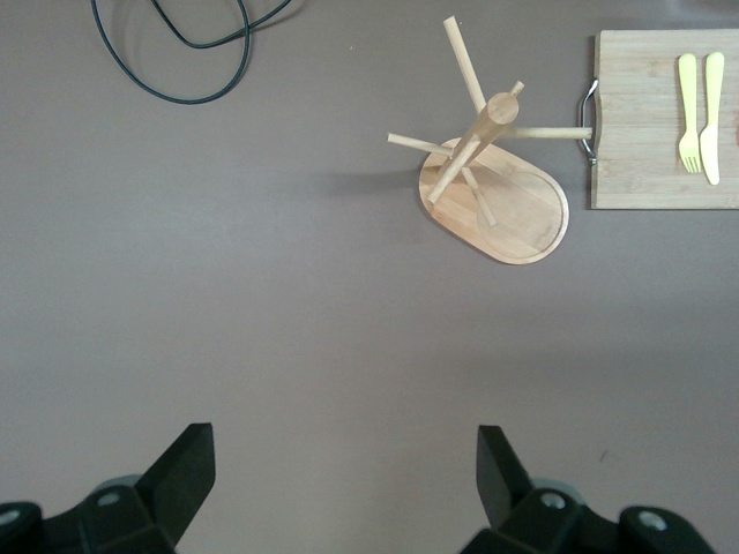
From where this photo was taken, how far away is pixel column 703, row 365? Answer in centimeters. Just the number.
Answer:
63.9
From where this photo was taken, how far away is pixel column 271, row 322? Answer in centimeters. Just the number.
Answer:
64.2
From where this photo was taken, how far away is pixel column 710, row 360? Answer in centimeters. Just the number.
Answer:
63.8
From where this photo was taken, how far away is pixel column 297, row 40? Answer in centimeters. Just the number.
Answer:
62.1
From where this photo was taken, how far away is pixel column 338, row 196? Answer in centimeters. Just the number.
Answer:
63.2
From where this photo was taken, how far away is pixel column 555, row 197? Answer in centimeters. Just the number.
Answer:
62.1
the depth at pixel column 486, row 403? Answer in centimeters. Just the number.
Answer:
64.5
